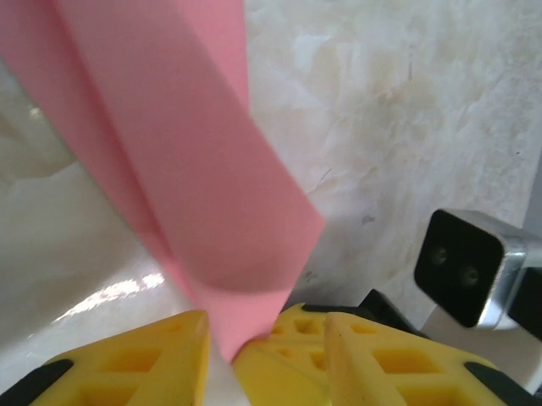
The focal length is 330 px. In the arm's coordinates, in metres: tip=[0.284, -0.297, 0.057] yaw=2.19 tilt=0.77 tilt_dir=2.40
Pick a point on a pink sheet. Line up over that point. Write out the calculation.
Pink sheet: pixel (129, 82)
Going straight down, the gripper lands at: (194, 276)
Gap right in the picture ~ -0.015 m
Gap up in the picture ~ 0.066 m
Picture right, in the arm's axes = (cos(yaw), sin(yaw)) = (cos(2.19), sin(2.19)) = (-0.580, 0.814)
Picture up, in the arm's axes = (-sin(yaw), cos(yaw)) = (-0.814, -0.580)
Move = gap right * picture right + gap up * picture up = -0.015 * (-0.580, 0.814) + 0.066 * (-0.814, -0.580) = (-0.045, -0.050) m
Target = tip + move = (0.284, -0.297) + (-0.045, -0.050) = (0.239, -0.347) m
Length of the move = sqrt((-0.045)**2 + (-0.050)**2) = 0.067 m
Lined up before moving (within 0.02 m)? 0.067 >= 0.02, so no
